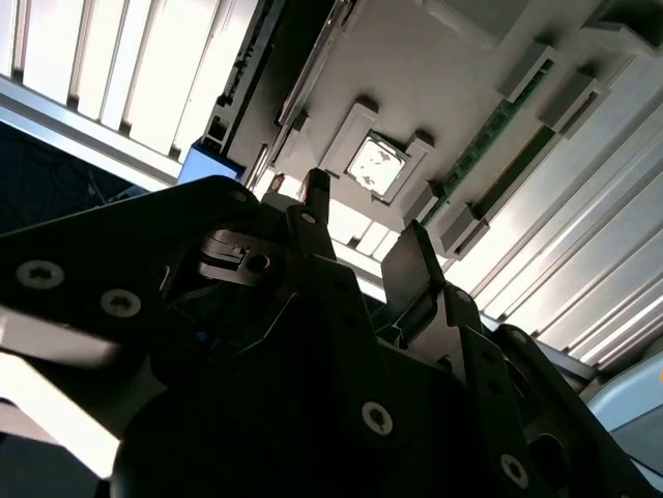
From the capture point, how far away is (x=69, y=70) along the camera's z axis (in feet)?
0.948

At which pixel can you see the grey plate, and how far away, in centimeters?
[447,74], 26.7 centimeters

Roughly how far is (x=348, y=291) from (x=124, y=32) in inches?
11.03

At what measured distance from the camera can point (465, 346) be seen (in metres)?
0.093

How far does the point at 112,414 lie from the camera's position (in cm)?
6.1

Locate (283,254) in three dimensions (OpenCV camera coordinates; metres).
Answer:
(-0.012, 0.002, 0.109)

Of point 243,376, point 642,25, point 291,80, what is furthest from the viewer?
point 642,25

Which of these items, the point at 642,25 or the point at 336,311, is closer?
the point at 336,311

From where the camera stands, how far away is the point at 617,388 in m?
0.378

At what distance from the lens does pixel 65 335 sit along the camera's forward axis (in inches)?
2.39

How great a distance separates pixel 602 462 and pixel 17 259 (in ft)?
0.384

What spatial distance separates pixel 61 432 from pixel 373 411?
4.9 centimetres

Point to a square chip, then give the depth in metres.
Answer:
(376,163), 0.295 metres

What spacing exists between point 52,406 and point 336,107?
25.5cm

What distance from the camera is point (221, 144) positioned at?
149mm

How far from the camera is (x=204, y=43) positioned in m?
0.274

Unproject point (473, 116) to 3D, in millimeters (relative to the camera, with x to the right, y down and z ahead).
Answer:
(99, -90, 281)

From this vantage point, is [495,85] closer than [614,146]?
Yes

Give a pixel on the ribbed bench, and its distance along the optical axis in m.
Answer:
(93, 63), 0.286 m

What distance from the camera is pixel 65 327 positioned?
0.060 metres
